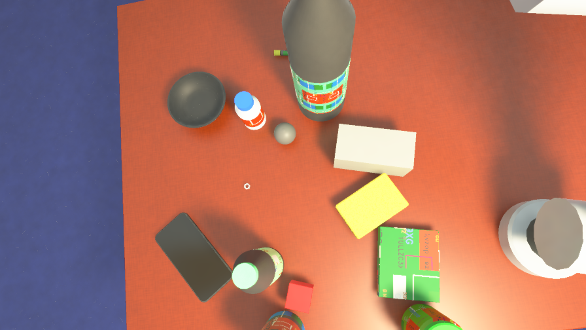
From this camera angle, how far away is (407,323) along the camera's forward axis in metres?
0.478

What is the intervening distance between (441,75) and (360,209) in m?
0.297

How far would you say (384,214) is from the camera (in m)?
0.527

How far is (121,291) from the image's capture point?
1.230 metres

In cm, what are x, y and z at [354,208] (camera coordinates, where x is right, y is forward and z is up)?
(10.2, 53.4, -7.2)

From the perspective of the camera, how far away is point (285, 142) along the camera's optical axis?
1.876ft

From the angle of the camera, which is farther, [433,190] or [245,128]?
[245,128]

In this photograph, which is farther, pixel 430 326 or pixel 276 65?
pixel 276 65

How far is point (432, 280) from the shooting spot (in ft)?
1.654

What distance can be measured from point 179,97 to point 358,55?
0.355 m

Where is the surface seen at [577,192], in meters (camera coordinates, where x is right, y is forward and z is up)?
(0.469, 0.532, -0.046)

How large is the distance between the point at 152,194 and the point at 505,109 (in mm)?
657

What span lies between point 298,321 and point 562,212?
390mm

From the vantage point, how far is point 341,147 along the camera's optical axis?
0.517 meters

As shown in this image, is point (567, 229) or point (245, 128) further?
point (245, 128)

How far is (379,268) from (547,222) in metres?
0.235

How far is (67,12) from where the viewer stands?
1538 mm

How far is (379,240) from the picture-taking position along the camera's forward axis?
1.731 ft

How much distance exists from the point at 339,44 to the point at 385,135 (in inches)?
7.60

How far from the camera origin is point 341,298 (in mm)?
533

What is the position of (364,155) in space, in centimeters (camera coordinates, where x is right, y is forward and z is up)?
(11.3, 51.1, 1.5)

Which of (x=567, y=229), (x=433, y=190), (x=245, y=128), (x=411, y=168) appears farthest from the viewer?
(x=245, y=128)

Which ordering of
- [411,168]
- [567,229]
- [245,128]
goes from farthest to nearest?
1. [245,128]
2. [411,168]
3. [567,229]
